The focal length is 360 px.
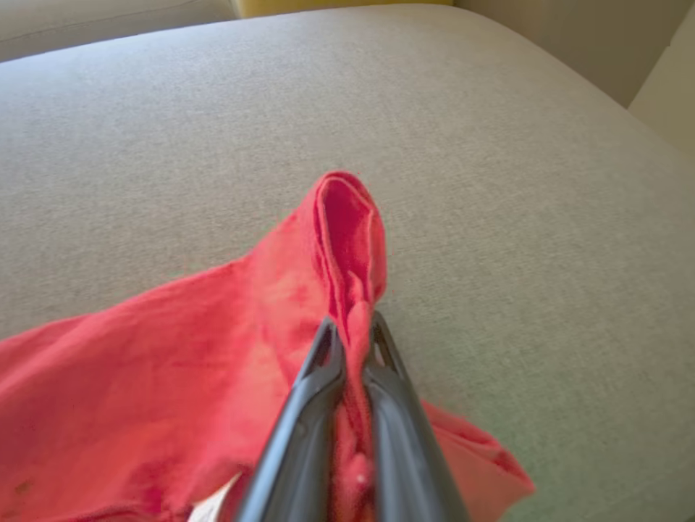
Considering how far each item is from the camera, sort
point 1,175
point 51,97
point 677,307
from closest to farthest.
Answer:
point 677,307
point 1,175
point 51,97

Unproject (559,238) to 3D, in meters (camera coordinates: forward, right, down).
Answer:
(0.188, 0.111, -0.012)

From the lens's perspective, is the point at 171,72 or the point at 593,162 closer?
the point at 593,162

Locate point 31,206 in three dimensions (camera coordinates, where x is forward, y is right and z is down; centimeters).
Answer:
(19.7, -17.7, -3.0)

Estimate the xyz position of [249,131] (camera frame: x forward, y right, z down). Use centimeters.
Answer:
(24.1, -6.4, -8.4)

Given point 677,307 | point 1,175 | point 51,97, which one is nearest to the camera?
point 677,307

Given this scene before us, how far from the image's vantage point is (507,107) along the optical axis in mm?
273

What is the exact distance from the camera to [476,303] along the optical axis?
0.535ft

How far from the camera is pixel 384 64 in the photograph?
0.31 m

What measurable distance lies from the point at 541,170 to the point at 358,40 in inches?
8.77

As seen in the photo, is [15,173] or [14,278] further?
[15,173]

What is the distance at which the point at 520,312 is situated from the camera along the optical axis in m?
0.16

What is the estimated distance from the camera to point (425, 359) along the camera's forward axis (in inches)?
5.83

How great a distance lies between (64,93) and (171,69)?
3.27 inches

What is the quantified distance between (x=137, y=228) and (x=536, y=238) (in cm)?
20.8

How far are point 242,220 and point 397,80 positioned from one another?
0.18 meters

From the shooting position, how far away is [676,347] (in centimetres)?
15.3

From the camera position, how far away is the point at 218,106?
10.33 inches

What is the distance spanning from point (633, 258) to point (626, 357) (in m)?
0.06

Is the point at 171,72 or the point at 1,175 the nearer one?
the point at 1,175

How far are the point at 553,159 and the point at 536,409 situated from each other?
0.17m

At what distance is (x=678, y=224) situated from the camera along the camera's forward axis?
0.20 meters

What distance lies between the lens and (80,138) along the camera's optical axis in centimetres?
23.7
